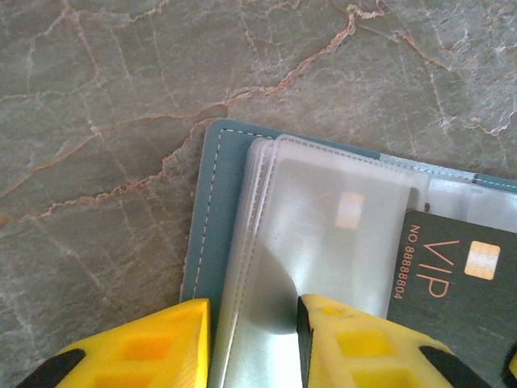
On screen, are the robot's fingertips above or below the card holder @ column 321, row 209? In the photo, the robot's fingertips are below the card holder @ column 321, row 209.
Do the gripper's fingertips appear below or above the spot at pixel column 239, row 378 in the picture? In the picture, the gripper's fingertips are above the spot at pixel column 239, row 378.
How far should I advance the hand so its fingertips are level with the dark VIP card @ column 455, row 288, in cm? The approach-axis offset between the TCP and the dark VIP card @ column 455, row 288 is 0.8 cm.
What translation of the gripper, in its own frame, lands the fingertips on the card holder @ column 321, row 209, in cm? The TCP reaches the card holder @ column 321, row 209 after a tool-frame translation of 1.8 cm right, 2.8 cm up and 1.3 cm forward.
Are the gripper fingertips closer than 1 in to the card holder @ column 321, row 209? No.
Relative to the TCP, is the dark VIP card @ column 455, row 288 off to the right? Yes.
